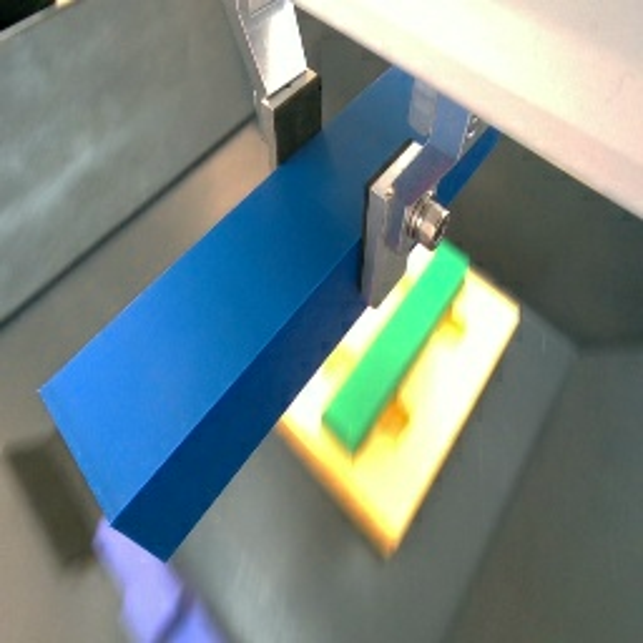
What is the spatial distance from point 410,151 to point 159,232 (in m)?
0.50

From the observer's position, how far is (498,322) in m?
0.41

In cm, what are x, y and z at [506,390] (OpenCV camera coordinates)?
(21.7, 5.9, 44.1)

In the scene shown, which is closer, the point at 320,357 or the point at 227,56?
the point at 320,357

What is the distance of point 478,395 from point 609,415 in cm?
12.0

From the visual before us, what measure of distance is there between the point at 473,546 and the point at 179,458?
36.4cm

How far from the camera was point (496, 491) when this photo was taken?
0.40m

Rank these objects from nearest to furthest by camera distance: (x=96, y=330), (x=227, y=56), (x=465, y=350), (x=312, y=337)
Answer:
(x=312, y=337) → (x=465, y=350) → (x=96, y=330) → (x=227, y=56)

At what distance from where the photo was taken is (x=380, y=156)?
0.13 metres

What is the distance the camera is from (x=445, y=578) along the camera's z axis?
0.36m

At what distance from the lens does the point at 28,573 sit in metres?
0.36

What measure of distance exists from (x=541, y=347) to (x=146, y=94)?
583 millimetres

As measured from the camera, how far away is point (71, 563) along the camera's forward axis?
367mm

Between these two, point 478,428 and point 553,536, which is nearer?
point 553,536

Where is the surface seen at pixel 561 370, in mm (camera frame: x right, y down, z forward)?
(287, 43, 451)

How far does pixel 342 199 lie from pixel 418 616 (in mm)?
332

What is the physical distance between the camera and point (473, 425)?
1.394 ft

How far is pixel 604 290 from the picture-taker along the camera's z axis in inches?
16.08

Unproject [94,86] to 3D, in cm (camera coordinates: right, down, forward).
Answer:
(-29.6, -23.7, 52.2)

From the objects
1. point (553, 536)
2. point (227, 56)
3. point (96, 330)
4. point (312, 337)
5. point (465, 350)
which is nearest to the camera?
point (312, 337)

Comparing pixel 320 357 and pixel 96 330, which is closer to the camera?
pixel 320 357

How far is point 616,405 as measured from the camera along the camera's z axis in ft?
1.25

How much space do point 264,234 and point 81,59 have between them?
21.50 inches
